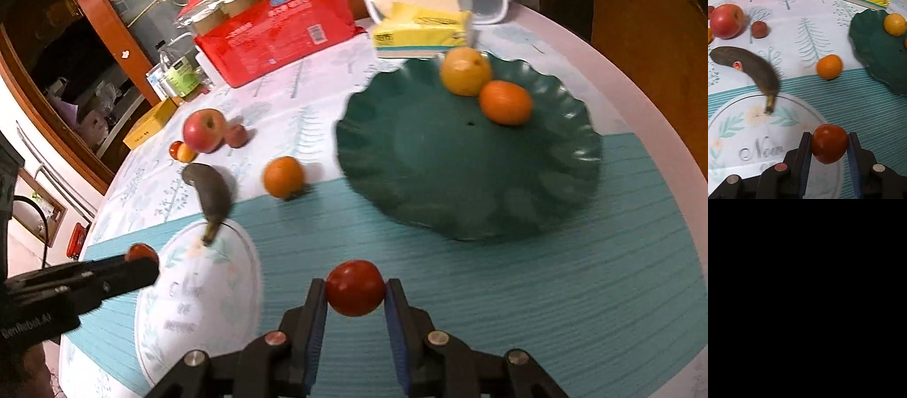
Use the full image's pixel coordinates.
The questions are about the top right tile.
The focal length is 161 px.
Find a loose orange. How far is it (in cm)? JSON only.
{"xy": [829, 66], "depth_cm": 22.3}
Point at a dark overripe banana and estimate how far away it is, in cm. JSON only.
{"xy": [749, 69], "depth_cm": 20.4}
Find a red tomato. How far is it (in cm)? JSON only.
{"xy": [829, 146], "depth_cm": 10.7}
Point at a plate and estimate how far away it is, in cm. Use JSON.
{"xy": [893, 71], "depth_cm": 28.0}
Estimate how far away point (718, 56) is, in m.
0.206
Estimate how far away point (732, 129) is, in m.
0.189
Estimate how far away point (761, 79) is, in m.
0.205
